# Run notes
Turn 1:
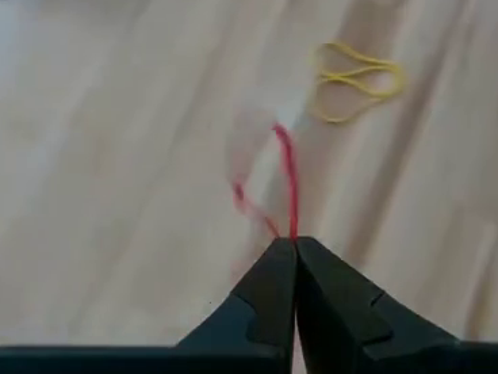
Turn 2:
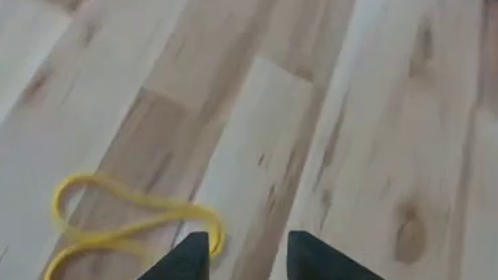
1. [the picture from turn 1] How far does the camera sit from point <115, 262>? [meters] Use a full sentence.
Measured from the camera, point <115, 262> is 0.279 m away.
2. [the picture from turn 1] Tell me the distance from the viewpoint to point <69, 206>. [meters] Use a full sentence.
The estimated depth of point <69, 206> from the camera is 0.279 m.
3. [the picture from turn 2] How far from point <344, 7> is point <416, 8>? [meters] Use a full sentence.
The vector from point <416, 8> to point <344, 7> has a length of 0.056 m.
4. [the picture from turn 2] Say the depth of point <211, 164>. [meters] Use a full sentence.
From where the picture was taken, point <211, 164> is about 0.208 m away.
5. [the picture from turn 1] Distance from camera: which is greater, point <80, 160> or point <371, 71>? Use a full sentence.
Looking at point <80, 160> and point <371, 71>, the one further back is point <371, 71>.
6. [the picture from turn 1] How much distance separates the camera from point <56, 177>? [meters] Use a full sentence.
Measured from the camera, point <56, 177> is 0.279 m away.
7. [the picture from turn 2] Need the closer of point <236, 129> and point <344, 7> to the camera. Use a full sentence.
Of point <236, 129> and point <344, 7>, the shallower in depth is point <236, 129>.
